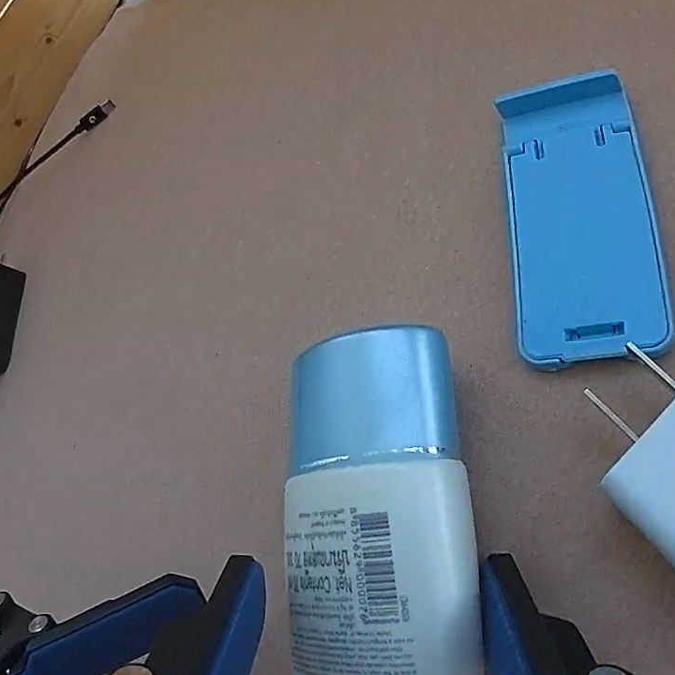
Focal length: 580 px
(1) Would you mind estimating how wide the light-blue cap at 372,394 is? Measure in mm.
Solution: 35 mm
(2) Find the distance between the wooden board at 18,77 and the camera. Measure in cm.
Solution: 34.3 cm
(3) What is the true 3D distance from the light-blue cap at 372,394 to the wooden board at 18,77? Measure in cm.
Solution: 45.5 cm
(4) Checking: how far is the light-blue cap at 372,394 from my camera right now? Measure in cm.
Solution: 11.6 cm
